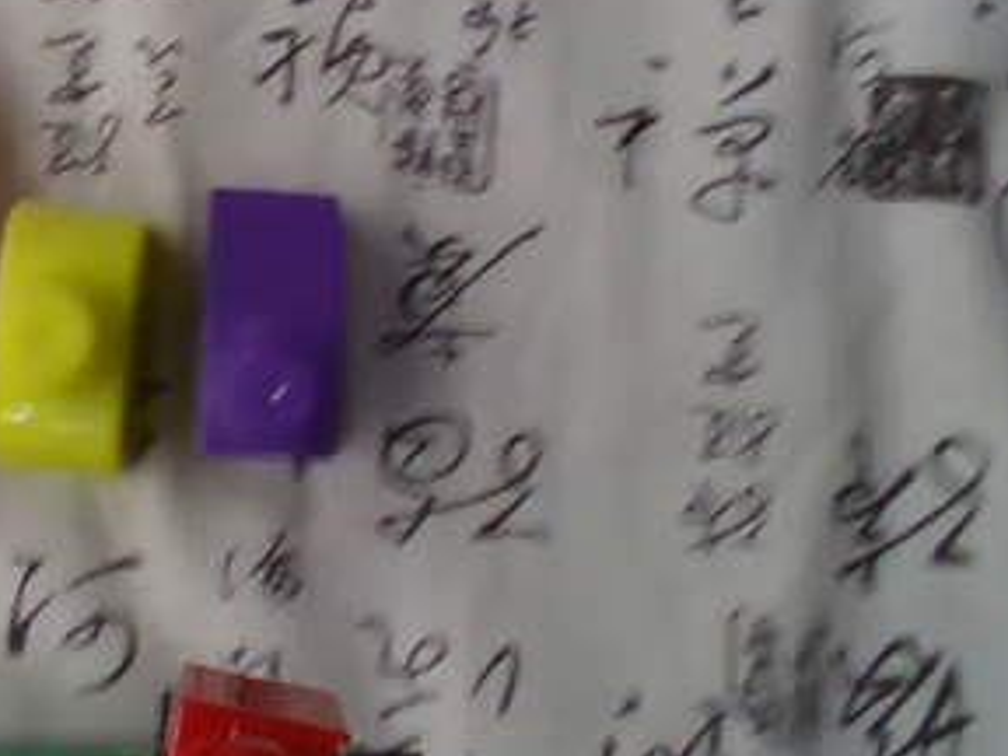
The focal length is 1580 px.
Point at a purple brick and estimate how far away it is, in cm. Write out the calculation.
Location: (274, 323)
Opposite edges: (206, 321), (346, 327)
Size in the image = sqrt((346 - 206)**2 + (327 - 321)**2) = 140 px
True size ~ 3.1 cm
Depth = focal length * true size / size in the image = 1580 * 3.1 / 140 = 35.0 cm
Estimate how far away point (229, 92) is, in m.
0.385
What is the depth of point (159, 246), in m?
0.380
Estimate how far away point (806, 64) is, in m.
0.387
